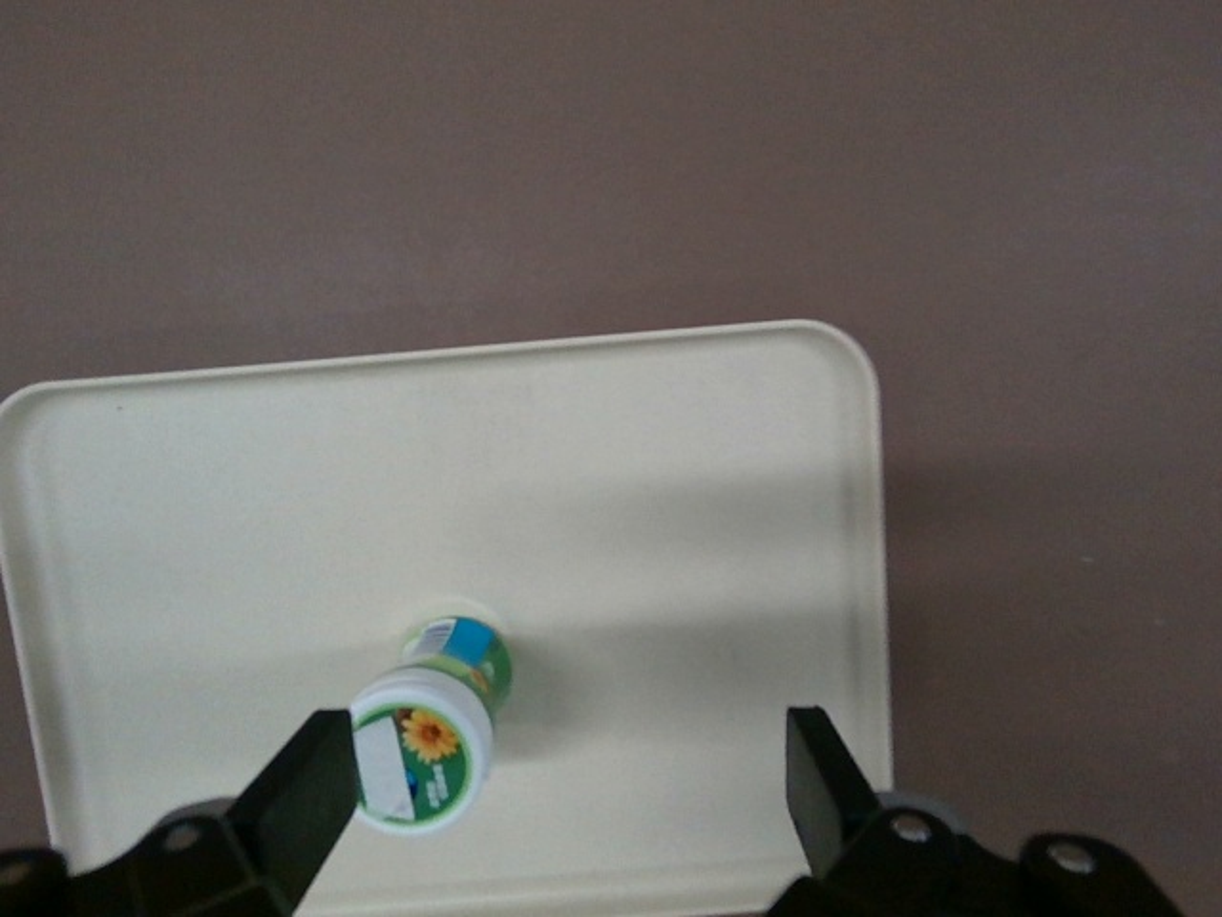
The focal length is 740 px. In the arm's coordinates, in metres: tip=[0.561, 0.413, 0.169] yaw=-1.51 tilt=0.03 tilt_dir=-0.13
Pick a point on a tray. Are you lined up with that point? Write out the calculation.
Tray: at (226, 539)
Spot straight below the gripper: (598, 540)
Offset right in the picture ≈ -0.166 m
Offset up in the picture ≈ 0.004 m
Picture right, in the arm's axes = (cos(yaw), sin(yaw)) = (cos(-1.51), sin(-1.51)) = (0.061, -0.998)
Picture up, in the arm's axes = (-sin(yaw), cos(yaw)) = (0.998, 0.061)
Move = offset right × picture right + offset up × picture up = -0.166 × (0.061, -0.998) + 0.004 × (0.998, 0.061) = (-0.006, 0.166) m
Goal = tip + move = (0.561, 0.413) + (-0.006, 0.166) = (0.555, 0.579) m
Length of the move = √((-0.006)² + 0.166²) = 0.166 m
Lined up (within 0.02 m)? 0.166 ≥ 0.02, so no
